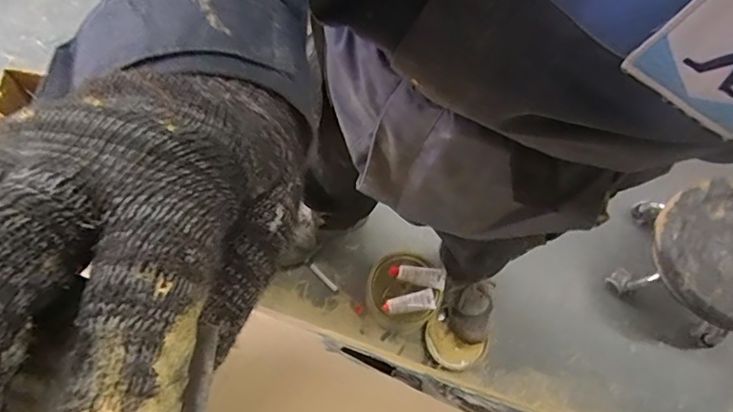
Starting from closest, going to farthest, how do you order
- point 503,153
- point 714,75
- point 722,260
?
1. point 714,75
2. point 503,153
3. point 722,260

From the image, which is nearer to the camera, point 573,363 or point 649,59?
point 649,59

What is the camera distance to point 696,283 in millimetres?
1088

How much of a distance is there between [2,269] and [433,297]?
1.045 m

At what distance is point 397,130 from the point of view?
38.9cm

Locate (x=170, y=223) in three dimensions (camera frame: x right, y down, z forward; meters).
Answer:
(-0.048, 0.004, 0.130)

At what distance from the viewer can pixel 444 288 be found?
1.144 meters

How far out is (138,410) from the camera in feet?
0.371

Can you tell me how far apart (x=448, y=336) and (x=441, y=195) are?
2.804 ft

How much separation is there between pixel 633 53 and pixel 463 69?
0.250 ft

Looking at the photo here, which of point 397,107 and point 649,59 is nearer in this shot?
point 649,59

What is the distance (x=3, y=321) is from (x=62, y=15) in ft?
5.230

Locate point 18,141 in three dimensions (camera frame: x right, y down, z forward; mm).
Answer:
(-98, -18, 150)

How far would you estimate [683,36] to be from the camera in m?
0.222

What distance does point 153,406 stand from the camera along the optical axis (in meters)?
0.115

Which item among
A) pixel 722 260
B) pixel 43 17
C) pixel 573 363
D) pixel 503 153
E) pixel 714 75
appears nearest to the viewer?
pixel 714 75

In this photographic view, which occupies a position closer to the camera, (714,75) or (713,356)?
(714,75)

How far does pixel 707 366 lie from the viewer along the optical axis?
1.255 meters

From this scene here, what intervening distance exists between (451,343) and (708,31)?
1.069 m

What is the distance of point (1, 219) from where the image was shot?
0.394 feet

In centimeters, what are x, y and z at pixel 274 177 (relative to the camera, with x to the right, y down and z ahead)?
(-2.9, -0.9, 16.7)

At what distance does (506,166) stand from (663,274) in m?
0.918

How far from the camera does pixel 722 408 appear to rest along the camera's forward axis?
1.225 m
